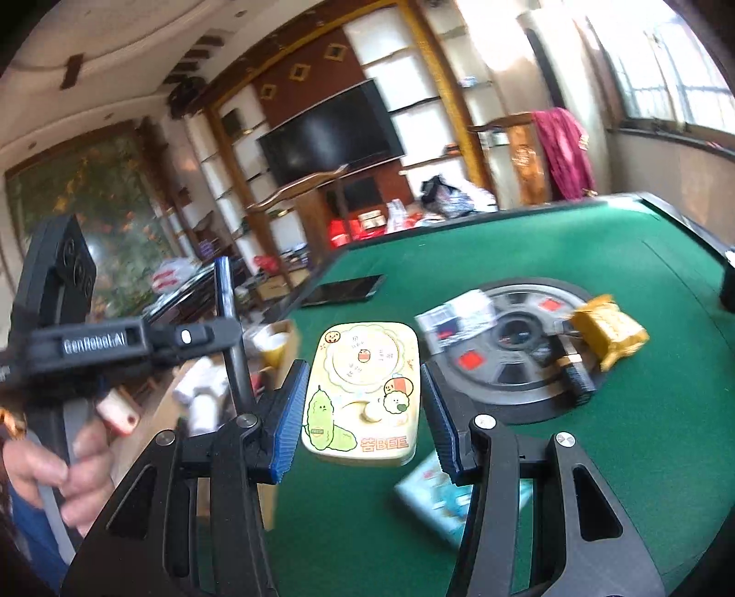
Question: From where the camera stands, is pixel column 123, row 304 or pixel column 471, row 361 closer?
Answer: pixel column 471, row 361

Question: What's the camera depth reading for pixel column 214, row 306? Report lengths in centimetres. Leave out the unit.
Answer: 163

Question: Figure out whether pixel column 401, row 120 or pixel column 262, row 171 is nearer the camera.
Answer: pixel column 401, row 120

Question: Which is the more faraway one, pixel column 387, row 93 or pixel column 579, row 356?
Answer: pixel column 387, row 93

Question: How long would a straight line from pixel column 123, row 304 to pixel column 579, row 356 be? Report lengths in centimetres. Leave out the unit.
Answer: 326

